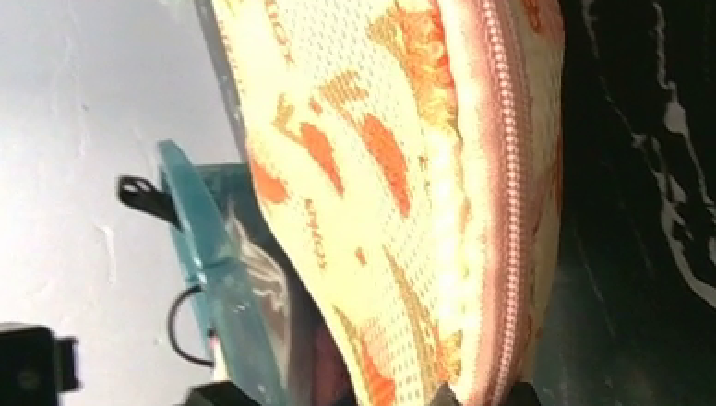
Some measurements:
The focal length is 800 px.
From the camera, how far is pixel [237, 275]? about 17.9 inches
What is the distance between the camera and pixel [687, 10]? about 5.8 inches
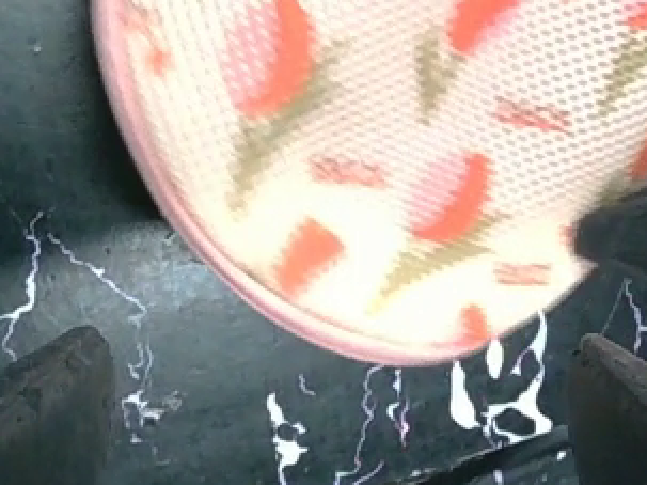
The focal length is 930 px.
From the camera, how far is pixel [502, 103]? about 9.9 inches
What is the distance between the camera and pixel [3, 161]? about 10.2 inches
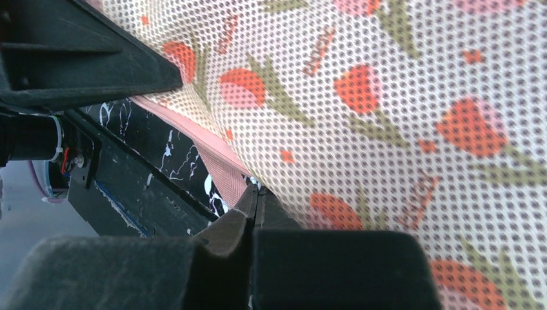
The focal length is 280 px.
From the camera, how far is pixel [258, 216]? about 3.8 inches
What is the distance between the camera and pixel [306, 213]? about 4.6 inches
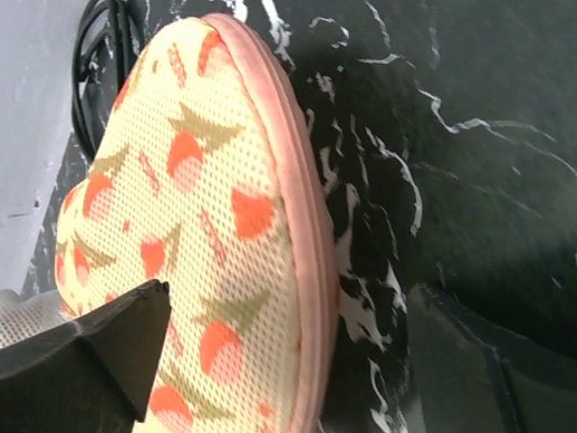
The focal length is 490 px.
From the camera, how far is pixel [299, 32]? about 7.8 inches
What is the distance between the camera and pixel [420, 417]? about 6.0 inches
